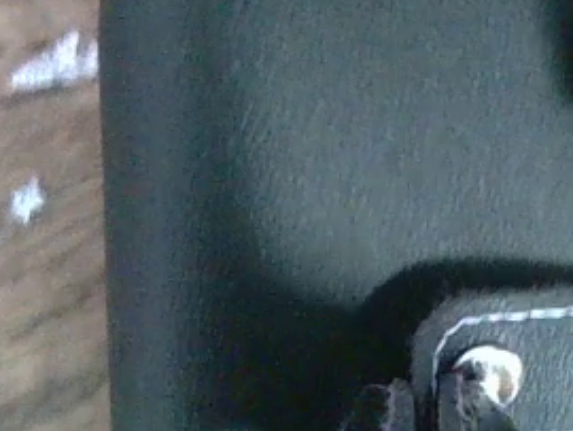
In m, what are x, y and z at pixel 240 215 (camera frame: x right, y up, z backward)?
(-0.004, 0.000, -0.089)

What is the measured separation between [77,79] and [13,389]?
38 millimetres

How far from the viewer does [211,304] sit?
91mm

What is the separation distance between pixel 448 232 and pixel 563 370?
0.021 m

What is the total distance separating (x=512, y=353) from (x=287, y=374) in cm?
2.5

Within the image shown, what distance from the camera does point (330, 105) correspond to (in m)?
0.087

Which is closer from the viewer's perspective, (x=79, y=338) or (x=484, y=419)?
(x=484, y=419)

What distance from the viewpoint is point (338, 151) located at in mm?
89

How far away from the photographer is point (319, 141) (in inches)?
3.47

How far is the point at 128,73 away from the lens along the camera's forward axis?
8.7 centimetres

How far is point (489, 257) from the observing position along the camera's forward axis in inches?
3.69

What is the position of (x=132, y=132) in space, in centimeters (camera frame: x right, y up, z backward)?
(-1.5, 0.9, -8.8)

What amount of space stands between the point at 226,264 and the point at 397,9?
0.107 ft

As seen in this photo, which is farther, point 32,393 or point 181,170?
point 32,393

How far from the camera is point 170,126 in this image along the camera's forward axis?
0.086 metres

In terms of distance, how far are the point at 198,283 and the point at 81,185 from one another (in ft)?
0.074

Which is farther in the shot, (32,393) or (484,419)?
(32,393)

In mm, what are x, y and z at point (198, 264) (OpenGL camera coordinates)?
(-9, -5, -90)

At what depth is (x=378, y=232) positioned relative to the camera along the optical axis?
0.091 m

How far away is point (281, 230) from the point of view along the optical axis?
0.090 m
